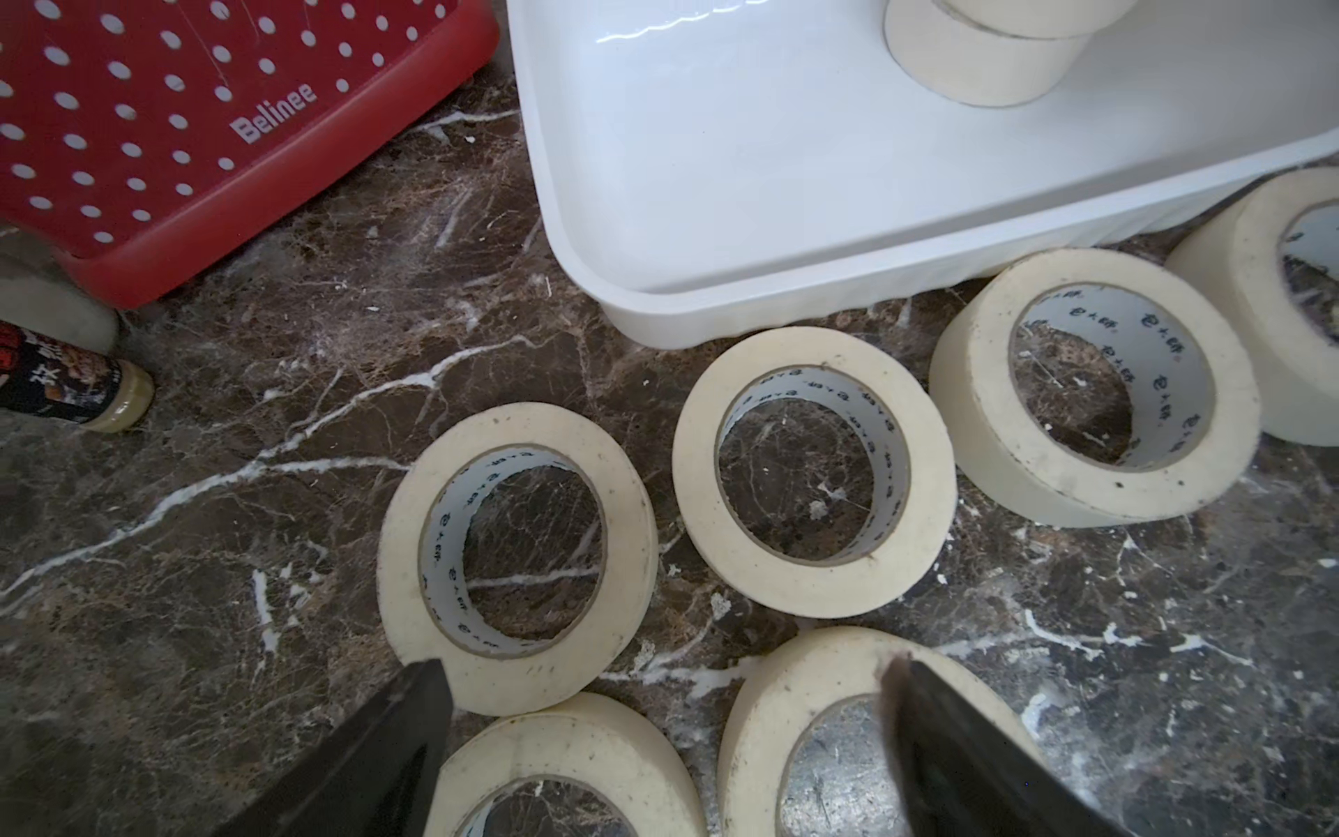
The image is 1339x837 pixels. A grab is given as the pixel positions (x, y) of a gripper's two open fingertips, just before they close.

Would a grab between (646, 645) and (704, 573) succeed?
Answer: No

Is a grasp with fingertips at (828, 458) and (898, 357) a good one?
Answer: No

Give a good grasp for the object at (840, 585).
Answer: [[689, 566], [742, 498]]

